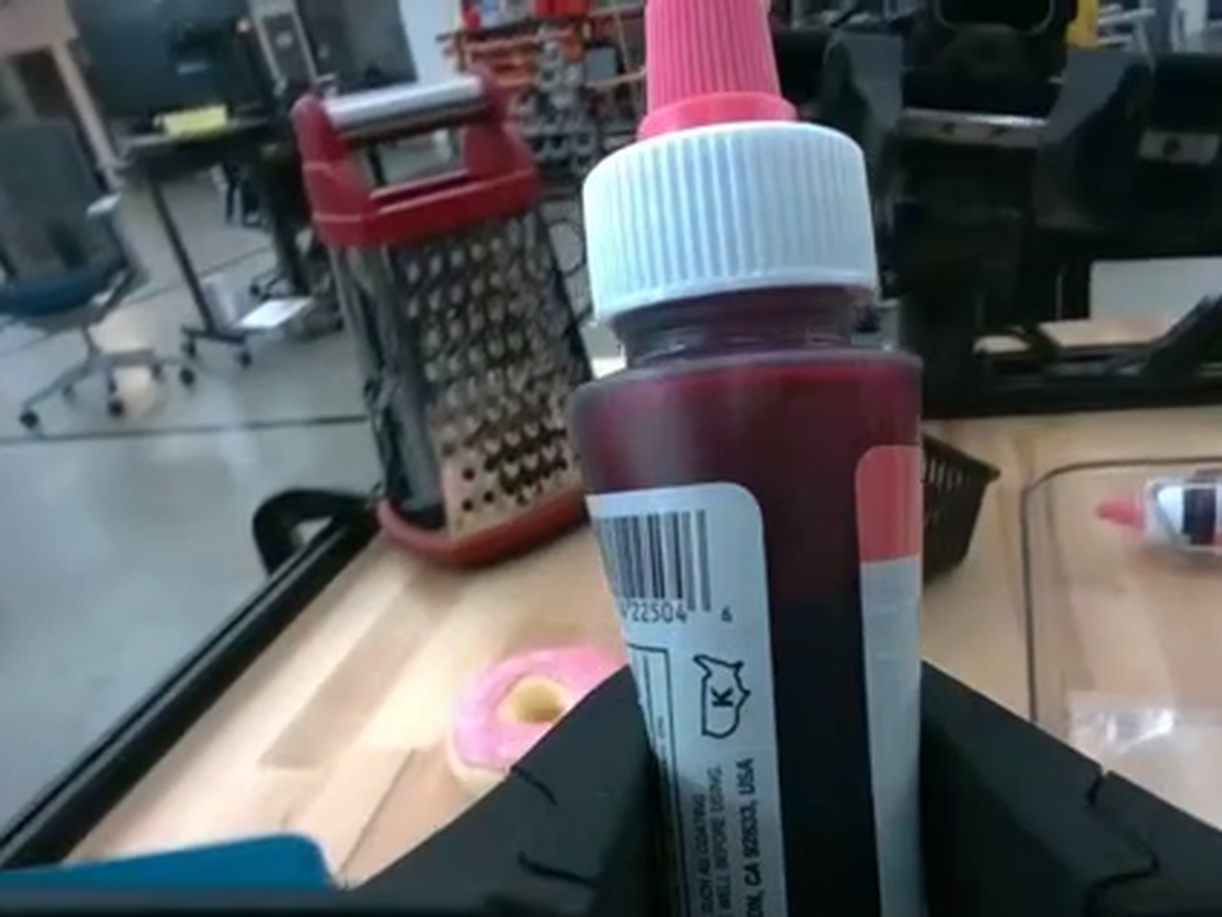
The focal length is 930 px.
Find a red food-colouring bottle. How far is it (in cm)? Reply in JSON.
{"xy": [751, 432], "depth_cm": 7.3}
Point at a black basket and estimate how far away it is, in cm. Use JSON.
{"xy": [961, 475], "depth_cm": 45.3}
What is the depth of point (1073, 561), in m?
0.462
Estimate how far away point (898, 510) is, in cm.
7.7
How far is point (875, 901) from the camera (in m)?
0.077
